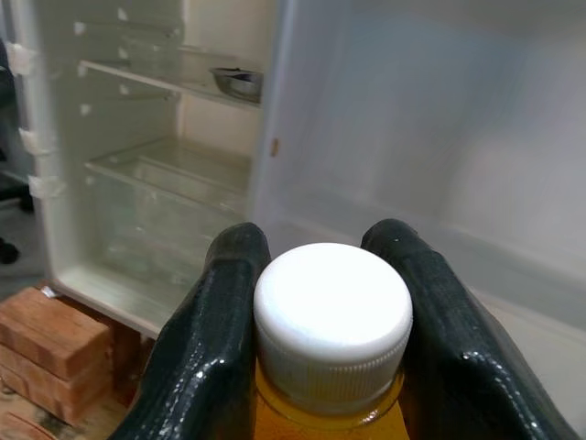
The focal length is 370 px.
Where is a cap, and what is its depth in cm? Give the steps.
Pixel: (334, 312)
Edge pixels: (322, 413), (339, 244)
Size in pixels = √((339 − 322)² + (413 − 244)²) = 170 px
Physical size ≈ 3.0 cm
Distance = focal length × physical size / size in pixels = 370 × 3.0 / 170 = 6.5 cm
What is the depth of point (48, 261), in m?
0.74
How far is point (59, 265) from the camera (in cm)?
74.3
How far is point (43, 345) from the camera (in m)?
0.68
